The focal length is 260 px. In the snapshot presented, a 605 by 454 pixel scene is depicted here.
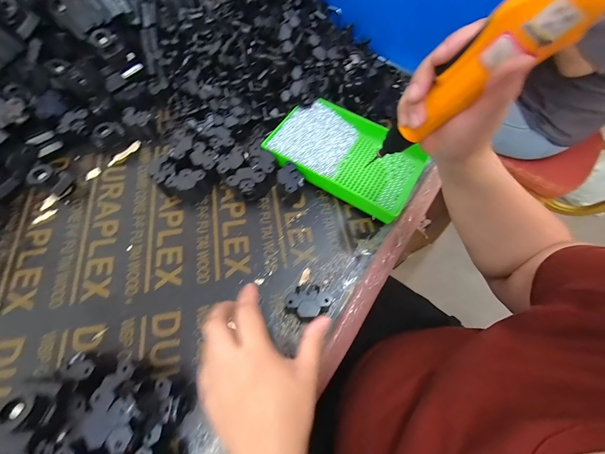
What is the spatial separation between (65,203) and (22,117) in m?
0.15

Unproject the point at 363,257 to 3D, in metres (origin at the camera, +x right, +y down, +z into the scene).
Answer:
(0.090, 0.045, 0.387)

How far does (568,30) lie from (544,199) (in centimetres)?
91.0

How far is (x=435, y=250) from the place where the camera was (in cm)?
101.4

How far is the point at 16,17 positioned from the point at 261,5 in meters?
0.40

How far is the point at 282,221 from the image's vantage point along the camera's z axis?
0.41 m

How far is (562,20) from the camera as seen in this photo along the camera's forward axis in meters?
0.15

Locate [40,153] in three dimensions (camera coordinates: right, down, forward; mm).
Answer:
(-435, -123, 432)

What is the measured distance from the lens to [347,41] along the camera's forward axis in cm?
50.4

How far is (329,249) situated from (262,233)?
108 millimetres

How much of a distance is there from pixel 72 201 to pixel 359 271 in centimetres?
47.3

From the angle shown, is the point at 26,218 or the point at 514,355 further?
the point at 26,218

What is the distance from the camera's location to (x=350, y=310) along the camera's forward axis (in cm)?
35.1

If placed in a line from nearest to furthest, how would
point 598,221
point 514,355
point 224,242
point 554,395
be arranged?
point 554,395 < point 514,355 < point 224,242 < point 598,221

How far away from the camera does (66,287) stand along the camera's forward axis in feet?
1.20

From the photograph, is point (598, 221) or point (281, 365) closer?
point (281, 365)

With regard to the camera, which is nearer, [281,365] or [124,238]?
[281,365]

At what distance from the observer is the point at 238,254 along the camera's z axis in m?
0.39

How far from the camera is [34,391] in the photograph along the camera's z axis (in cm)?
25.6

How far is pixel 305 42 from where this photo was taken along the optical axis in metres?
0.45

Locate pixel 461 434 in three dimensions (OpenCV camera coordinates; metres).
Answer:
(0.120, 0.158, 0.197)

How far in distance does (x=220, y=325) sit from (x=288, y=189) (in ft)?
0.71

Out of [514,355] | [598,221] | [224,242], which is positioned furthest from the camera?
[598,221]
